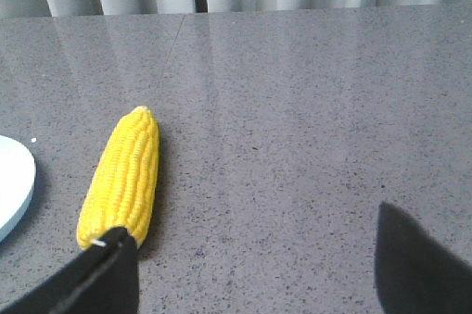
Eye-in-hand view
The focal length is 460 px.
<question>How far left or right of the fingertips is the corn? Reply in plain English.</question>
<answer>The lateral offset of the corn from the gripper fingertips is 10.1 centimetres to the left.</answer>
<question>In the approach direction, what's the distance between the fingertips and the corn? Reply in plain English.</question>
<answer>Moving straight along its axis, the tool tip reaches the level of the corn after 20.2 centimetres.</answer>
